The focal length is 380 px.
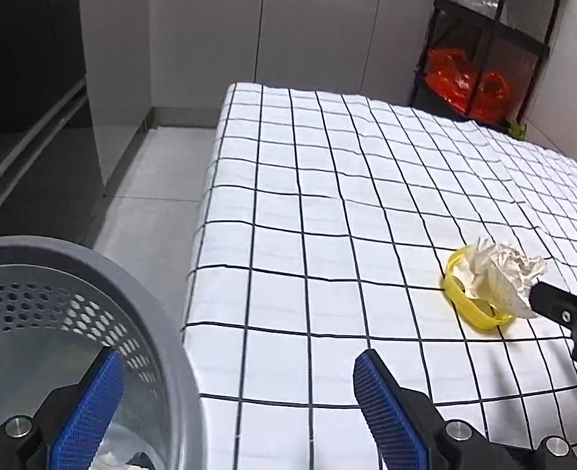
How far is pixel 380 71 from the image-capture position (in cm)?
115.7

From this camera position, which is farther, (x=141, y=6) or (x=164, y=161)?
(x=164, y=161)

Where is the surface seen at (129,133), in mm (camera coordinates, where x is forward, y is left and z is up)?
(999, 457, 304)

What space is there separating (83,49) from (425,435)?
79.5 cm

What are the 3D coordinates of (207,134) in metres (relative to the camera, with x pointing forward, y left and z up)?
(1.260, 0.278, 0.354)

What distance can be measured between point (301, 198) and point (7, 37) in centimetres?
44.9

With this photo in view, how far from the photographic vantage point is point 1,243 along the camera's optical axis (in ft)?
0.683

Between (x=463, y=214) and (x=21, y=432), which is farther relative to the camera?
(x=463, y=214)

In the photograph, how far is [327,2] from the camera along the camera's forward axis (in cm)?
100.0

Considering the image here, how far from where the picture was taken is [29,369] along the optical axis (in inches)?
10.59

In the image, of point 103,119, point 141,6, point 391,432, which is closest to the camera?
point 391,432

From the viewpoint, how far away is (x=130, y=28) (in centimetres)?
84.9

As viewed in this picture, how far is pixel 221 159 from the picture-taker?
0.357 m

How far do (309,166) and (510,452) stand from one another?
0.329 metres

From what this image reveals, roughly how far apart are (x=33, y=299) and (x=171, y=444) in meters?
0.178

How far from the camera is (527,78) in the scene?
82.0 cm

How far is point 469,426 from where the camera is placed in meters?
0.074

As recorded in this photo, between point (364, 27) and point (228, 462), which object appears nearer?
point (228, 462)

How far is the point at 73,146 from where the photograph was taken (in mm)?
630

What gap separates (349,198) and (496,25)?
29.31 inches

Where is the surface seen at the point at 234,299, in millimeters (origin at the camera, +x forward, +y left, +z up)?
(236, 35, -42)

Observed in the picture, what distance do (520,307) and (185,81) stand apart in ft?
3.927

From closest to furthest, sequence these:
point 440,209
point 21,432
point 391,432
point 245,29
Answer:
1. point 21,432
2. point 391,432
3. point 440,209
4. point 245,29
